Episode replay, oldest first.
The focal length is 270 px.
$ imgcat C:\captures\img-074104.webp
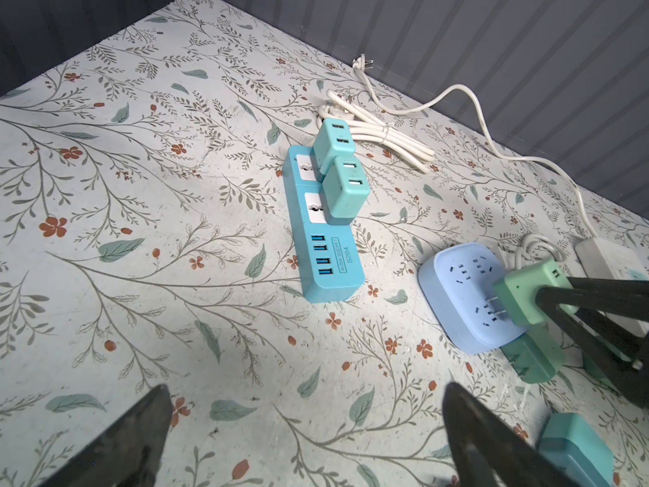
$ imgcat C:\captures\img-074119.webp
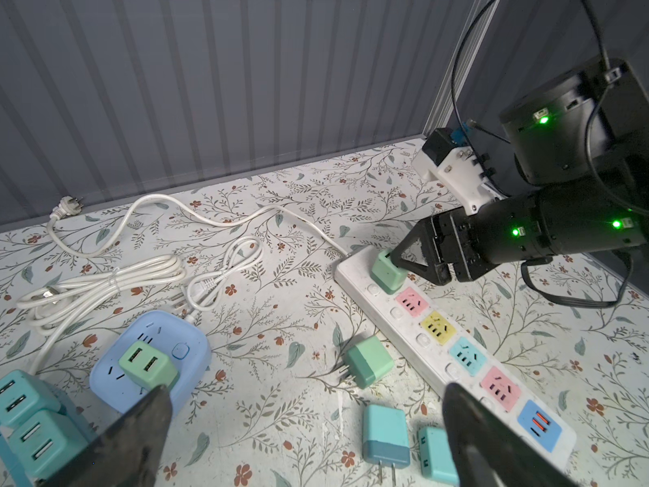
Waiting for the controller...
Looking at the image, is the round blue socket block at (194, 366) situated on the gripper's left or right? left
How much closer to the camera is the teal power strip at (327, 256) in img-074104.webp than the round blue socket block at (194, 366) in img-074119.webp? 5.4 cm
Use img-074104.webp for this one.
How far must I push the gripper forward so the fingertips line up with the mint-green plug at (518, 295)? 12.8 cm
